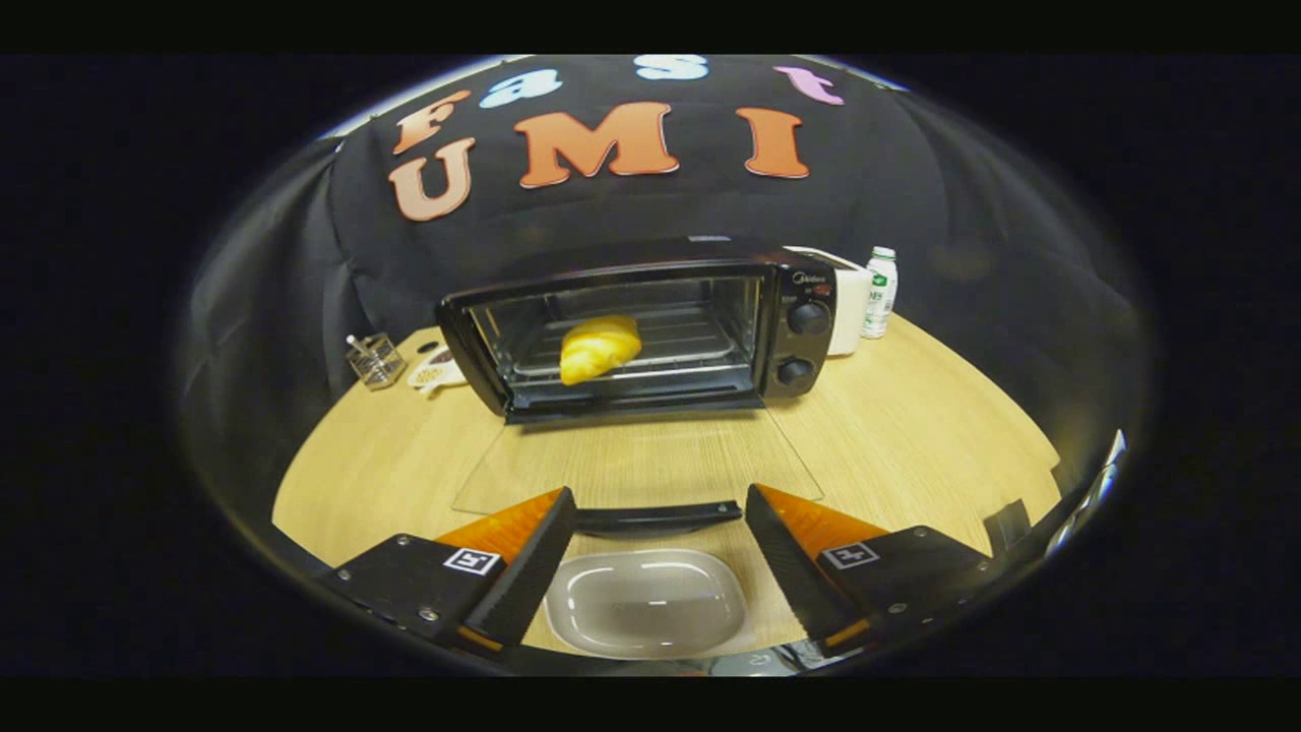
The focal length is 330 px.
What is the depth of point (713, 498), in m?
0.26
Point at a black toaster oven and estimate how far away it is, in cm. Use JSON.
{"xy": [729, 301], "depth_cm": 38.1}
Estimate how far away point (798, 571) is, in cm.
8.1
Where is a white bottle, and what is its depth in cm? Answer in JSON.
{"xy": [882, 270], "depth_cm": 40.1}
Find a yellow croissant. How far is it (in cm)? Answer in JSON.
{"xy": [603, 342], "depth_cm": 30.5}
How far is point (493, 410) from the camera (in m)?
0.36
